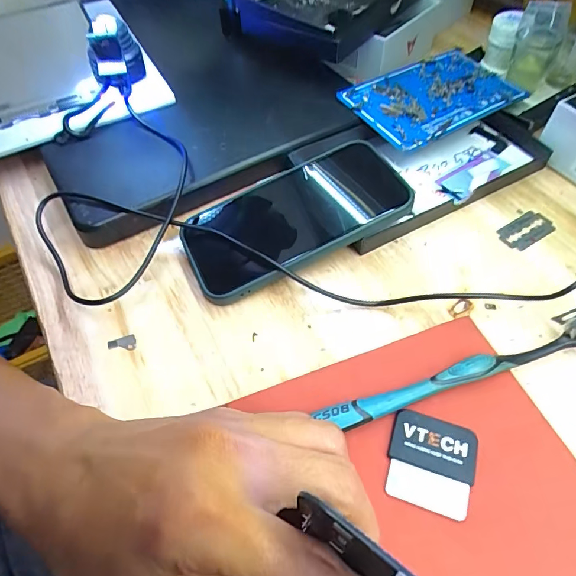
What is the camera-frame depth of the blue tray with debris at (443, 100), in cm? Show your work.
Opposite edges: (336, 97), (528, 93)
Real size across the view ≈ 15.7 cm
Apparent size = √((528 − 336)² + (97 − 93)²) = 192 px
Focal length ≈ 420 px
Depth = focal length × real size ÷ apparent size = 420 × 15.7 ÷ 192 = 34.3 cm
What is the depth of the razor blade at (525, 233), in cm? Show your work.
Opposite edges: (504, 244), (546, 217)
Real size across the view ≈ 3.4 cm
Apparent size = √((546 − 504)² + (244 − 217)²) = 50 px
Depth = focal length × real size ÷ apparent size = 420 × 3.4 ÷ 50 = 28.6 cm
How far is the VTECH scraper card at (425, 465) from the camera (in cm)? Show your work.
Opposite edges: (441, 420), (422, 508)
Real size across the view ≈ 4.3 cm
Apparent size = √((441 − 422)² + (508 − 420)²) = 90 px
Depth = focal length × real size ÷ apparent size = 420 × 4.3 ÷ 90 = 20.1 cm
